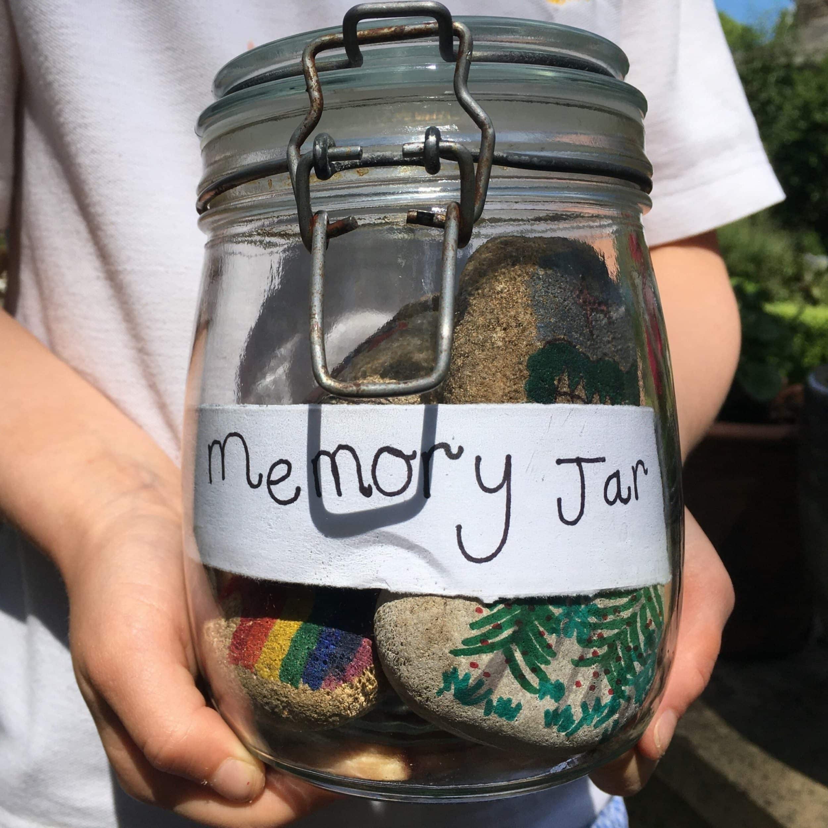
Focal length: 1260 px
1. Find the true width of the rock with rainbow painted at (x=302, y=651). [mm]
43 mm
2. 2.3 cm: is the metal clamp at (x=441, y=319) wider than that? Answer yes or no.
Yes
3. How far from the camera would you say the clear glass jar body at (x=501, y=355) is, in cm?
28.2 cm
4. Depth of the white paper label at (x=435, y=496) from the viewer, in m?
0.272 m
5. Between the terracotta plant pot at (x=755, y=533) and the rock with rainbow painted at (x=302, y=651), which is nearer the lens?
The rock with rainbow painted
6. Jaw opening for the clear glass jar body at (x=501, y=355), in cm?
11.4 cm
